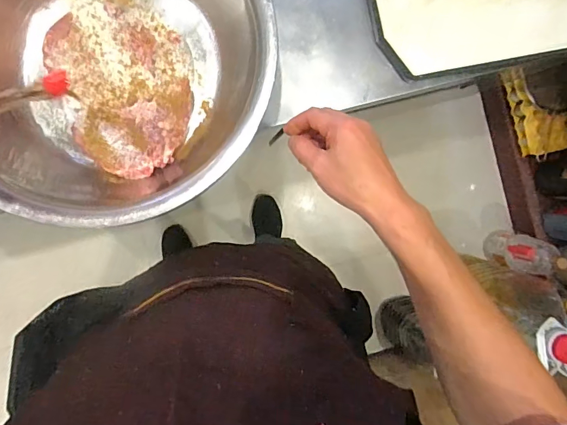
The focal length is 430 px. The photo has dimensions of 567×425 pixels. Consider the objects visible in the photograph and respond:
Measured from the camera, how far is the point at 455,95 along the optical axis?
133.0 centimetres

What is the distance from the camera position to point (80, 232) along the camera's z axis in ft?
4.384

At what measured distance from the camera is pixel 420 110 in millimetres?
1363

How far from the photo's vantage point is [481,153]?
1.450 meters

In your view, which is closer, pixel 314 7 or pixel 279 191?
pixel 314 7

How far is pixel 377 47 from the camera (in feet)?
2.168

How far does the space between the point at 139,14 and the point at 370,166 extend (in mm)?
450

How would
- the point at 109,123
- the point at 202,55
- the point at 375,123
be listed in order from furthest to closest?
the point at 375,123 > the point at 202,55 > the point at 109,123

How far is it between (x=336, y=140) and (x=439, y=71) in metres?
0.370

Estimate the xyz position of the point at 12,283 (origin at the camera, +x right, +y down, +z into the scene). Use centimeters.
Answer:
(-85.0, 21.5, 135.0)

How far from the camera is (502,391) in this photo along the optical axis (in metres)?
0.354

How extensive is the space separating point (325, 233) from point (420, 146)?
454 millimetres

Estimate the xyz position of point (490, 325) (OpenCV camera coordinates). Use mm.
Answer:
(168, 89, 374)

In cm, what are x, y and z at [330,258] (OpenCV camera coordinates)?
(14.7, 13.7, 140.1)

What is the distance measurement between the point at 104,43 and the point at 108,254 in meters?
0.942

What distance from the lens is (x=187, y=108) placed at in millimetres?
598

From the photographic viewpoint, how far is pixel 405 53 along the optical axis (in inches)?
25.88

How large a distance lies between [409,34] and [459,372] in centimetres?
49.8

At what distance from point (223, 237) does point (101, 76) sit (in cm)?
90.4

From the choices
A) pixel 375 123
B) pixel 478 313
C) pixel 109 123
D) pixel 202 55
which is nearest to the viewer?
pixel 478 313

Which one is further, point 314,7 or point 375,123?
point 375,123

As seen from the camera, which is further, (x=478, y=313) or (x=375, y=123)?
(x=375, y=123)

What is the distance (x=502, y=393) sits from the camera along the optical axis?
1.162 feet
